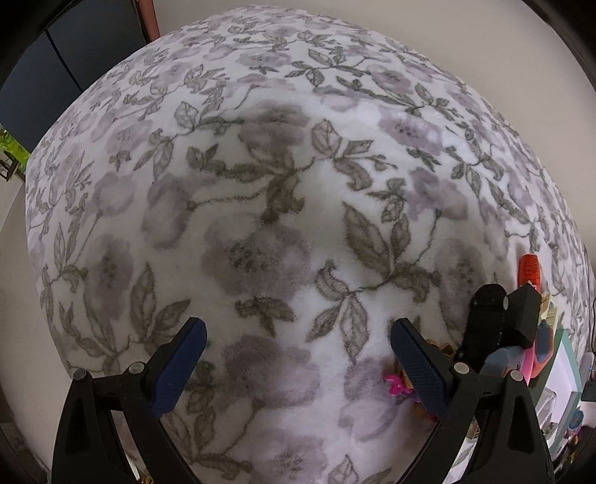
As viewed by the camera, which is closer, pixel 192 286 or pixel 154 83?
pixel 192 286

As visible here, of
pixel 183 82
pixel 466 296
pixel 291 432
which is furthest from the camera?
pixel 183 82

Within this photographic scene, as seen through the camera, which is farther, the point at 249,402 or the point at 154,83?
the point at 154,83

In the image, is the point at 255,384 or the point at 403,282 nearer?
the point at 255,384

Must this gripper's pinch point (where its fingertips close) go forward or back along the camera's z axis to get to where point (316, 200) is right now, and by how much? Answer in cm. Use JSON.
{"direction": "forward", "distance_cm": 2.9}

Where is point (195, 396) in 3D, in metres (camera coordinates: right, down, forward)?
(-0.069, 0.095, 0.122)

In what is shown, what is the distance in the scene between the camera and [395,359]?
0.134 m

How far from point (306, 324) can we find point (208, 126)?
0.619 ft

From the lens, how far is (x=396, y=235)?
156 mm

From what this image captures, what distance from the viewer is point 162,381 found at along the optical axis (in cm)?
6.2

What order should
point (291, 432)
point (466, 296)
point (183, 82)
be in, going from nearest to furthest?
1. point (291, 432)
2. point (466, 296)
3. point (183, 82)

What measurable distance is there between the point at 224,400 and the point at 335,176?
17.8 cm

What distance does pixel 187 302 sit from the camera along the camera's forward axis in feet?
0.454

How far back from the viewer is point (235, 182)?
161mm

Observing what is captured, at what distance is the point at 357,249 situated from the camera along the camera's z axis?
15.2 cm

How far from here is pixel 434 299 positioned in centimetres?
14.5

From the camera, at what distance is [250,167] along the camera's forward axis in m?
0.165

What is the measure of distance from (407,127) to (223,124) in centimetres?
17.8

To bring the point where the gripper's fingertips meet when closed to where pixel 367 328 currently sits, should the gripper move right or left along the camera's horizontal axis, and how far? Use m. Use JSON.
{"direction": "right", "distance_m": 0.046}

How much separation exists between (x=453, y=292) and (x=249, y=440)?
186 mm

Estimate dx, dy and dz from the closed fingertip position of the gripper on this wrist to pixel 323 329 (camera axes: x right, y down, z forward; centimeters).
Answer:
(1.7, 1.2, 0.8)

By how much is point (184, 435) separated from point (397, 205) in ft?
0.780

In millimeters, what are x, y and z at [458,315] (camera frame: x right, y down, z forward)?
(127, 47, 143)

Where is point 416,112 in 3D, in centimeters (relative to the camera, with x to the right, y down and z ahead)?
(13.6, -16.2, 19.6)

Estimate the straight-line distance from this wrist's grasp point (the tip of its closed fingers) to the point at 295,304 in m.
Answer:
0.012

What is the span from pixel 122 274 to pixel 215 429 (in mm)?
134

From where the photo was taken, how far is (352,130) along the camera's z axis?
0.179 meters
